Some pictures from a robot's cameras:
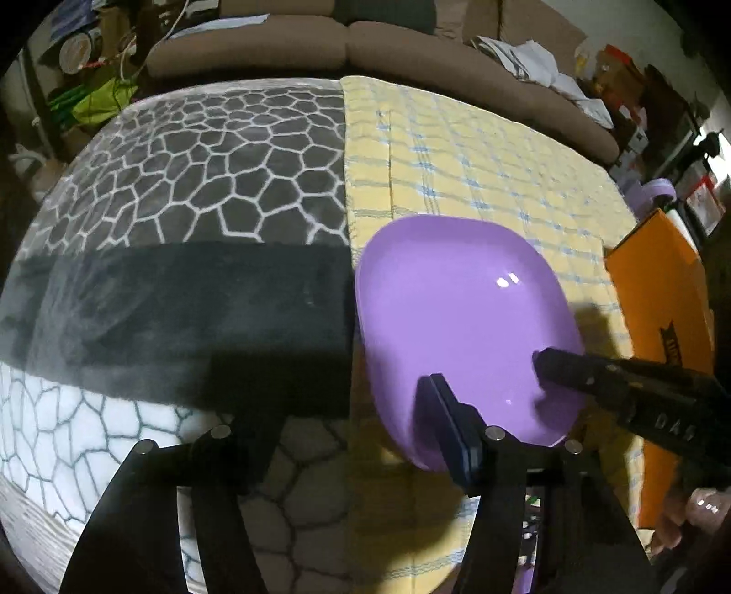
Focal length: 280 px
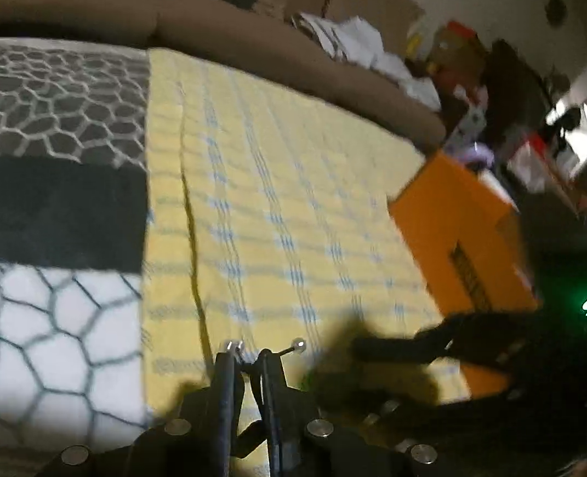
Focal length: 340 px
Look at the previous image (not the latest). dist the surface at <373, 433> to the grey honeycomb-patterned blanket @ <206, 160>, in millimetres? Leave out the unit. 212
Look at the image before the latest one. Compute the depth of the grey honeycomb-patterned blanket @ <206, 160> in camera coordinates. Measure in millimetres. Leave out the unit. 170
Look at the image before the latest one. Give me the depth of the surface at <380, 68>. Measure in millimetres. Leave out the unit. 558
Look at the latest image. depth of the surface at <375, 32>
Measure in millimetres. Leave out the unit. 1219
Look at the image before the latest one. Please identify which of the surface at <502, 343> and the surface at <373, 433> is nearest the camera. surface at <373, 433>
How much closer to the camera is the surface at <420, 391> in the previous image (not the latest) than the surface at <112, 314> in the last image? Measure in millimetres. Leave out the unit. 32
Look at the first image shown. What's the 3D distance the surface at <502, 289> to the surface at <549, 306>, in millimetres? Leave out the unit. 33
